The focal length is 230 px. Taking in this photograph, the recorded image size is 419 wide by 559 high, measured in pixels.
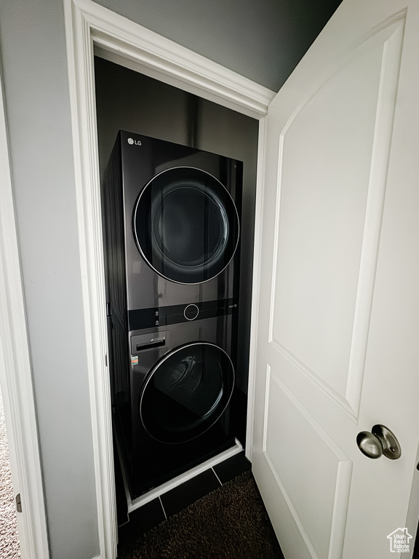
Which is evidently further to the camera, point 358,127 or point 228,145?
point 228,145

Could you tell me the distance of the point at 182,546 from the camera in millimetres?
1036

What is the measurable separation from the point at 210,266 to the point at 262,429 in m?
0.92

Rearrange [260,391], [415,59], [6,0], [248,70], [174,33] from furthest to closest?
[260,391]
[248,70]
[174,33]
[6,0]
[415,59]

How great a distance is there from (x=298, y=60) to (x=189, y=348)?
1532mm

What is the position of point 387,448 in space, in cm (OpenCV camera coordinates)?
(42, 40, 54)

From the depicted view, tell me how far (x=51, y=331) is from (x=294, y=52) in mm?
1611

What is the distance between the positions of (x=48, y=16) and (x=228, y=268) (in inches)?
41.8

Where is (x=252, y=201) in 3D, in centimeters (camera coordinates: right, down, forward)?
(34, -62, 181)

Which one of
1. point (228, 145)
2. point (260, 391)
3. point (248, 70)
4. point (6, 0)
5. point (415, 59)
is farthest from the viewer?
point (228, 145)

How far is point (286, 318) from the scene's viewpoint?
974mm

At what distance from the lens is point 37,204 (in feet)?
2.31

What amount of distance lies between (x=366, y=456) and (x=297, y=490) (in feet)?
1.54

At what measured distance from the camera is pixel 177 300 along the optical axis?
109cm

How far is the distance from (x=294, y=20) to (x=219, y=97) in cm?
54

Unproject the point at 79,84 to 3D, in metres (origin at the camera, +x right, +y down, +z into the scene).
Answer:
(-0.40, -0.61, 0.71)

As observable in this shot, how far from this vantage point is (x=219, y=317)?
4.07 feet

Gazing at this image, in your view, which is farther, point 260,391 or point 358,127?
point 260,391

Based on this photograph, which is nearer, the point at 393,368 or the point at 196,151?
the point at 393,368

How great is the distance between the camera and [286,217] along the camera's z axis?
38.0 inches

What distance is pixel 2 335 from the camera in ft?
2.31

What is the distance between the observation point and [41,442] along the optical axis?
0.80m

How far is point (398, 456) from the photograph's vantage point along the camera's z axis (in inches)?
20.5
